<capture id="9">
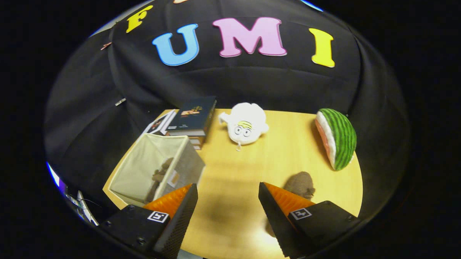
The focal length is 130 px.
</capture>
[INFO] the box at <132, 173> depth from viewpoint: 30.8 cm.
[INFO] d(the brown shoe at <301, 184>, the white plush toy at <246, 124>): 29.5 cm.
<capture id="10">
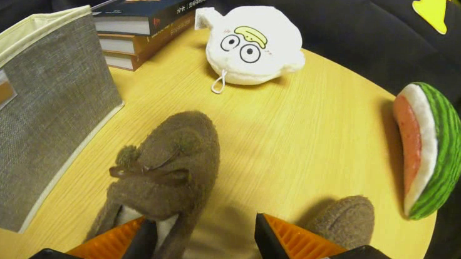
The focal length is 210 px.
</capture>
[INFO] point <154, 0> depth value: 30.0 cm.
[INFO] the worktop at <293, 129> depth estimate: 28.6 cm.
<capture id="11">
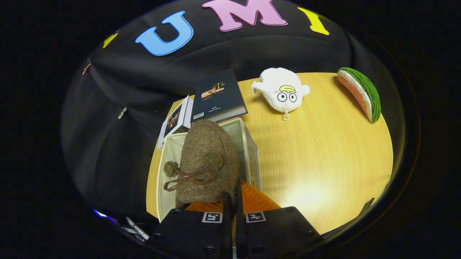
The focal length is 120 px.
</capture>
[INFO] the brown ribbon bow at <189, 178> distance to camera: 10.7 cm.
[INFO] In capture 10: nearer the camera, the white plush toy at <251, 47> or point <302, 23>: The white plush toy at <251, 47>.
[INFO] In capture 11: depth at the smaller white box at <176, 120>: 40.9 cm.
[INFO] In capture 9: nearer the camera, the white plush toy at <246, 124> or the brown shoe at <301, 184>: The brown shoe.
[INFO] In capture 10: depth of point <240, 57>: 27.5 cm.
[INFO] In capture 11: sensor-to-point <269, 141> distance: 35.0 cm.
